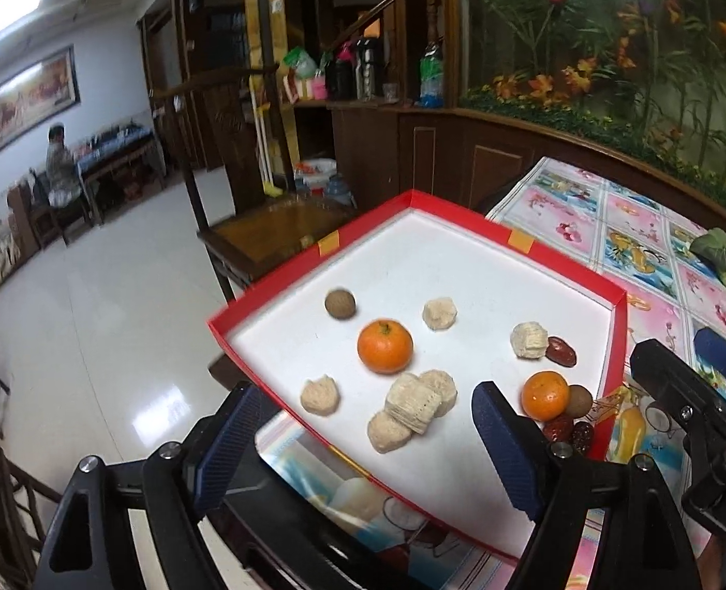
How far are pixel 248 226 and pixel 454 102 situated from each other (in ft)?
3.467

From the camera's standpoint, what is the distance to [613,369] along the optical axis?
0.183 metres

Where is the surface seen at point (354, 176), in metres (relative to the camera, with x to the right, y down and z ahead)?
(-0.048, -0.635, 1.627)

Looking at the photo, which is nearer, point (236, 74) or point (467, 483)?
point (467, 483)

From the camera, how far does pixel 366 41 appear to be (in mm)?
1324

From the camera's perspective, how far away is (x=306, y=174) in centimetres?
170.8

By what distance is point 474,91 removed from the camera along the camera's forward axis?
3.875 feet

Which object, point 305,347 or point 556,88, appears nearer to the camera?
point 305,347

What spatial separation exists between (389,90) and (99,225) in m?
3.110

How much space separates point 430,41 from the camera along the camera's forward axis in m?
1.189

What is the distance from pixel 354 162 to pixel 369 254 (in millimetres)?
1433

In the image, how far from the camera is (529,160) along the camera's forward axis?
1.130 meters

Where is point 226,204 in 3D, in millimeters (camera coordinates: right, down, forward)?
(-1095, -729, 2323)

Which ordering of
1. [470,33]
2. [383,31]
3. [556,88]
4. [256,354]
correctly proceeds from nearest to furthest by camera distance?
[256,354] → [556,88] → [470,33] → [383,31]

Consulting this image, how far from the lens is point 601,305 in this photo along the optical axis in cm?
24.9

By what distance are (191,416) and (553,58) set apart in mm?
1981

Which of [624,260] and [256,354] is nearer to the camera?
[256,354]

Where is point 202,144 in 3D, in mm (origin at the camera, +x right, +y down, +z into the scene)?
(-1760, -1649, 2902)

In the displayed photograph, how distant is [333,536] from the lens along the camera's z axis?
5.33 inches

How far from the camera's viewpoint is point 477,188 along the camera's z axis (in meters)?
1.375

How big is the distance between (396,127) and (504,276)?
1.256m

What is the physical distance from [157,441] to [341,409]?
43.89 inches

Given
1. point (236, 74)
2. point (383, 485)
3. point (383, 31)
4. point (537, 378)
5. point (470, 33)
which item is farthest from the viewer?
point (383, 31)
